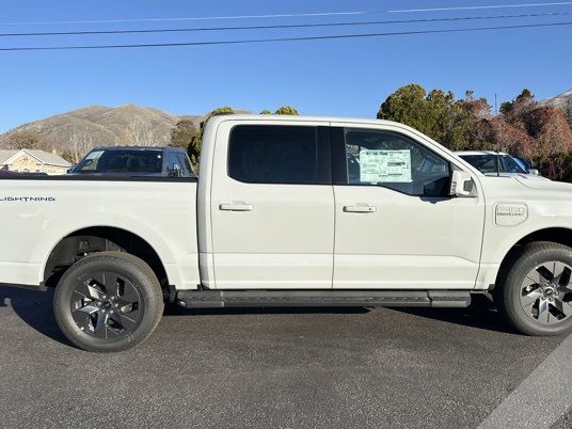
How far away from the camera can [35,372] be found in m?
3.91

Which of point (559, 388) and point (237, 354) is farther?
point (237, 354)

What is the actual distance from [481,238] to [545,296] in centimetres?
85

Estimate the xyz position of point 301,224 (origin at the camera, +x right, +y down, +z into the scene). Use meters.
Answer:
(0.13, 0.09, 4.17)

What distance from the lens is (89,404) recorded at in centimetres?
339

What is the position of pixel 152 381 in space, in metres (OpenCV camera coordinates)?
(-1.01, 1.26, 3.74)

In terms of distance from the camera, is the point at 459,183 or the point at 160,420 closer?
the point at 160,420

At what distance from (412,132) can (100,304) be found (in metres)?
3.08

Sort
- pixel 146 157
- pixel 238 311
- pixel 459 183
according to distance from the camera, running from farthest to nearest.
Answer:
pixel 146 157 → pixel 238 311 → pixel 459 183

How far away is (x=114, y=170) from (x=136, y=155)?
0.55 metres

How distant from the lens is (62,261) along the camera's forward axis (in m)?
4.44

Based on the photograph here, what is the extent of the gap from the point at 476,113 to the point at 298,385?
31.5 meters

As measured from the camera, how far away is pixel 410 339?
4.52 meters

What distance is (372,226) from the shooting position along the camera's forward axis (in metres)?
4.20

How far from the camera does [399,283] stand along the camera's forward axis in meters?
4.30

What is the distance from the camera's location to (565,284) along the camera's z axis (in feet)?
14.5

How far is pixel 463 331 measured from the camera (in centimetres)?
473

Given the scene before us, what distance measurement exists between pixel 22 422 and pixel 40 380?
2.06 ft

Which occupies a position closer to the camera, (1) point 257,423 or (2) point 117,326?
(1) point 257,423

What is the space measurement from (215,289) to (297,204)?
103cm

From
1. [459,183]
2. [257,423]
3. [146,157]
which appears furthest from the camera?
[146,157]

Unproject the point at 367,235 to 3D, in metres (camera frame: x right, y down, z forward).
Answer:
(0.69, 0.18, 4.21)

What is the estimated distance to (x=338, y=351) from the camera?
4.24m
